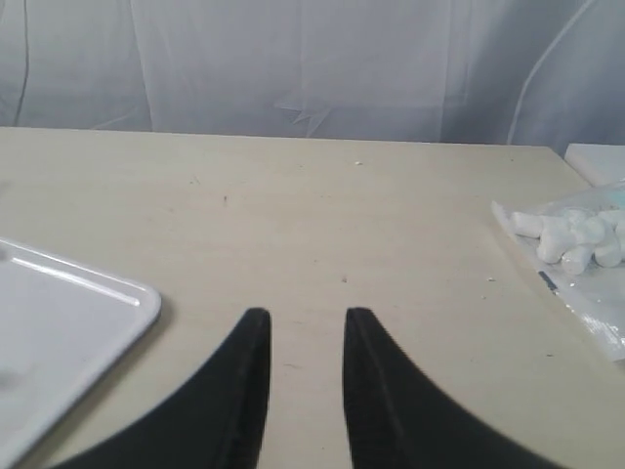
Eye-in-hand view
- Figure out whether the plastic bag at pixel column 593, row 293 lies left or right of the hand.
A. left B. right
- B
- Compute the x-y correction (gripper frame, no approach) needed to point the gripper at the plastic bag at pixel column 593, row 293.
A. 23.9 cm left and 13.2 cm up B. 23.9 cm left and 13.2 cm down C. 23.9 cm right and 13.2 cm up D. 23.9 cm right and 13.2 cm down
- D
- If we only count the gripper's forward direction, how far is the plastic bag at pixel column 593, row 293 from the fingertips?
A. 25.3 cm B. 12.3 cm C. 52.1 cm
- A
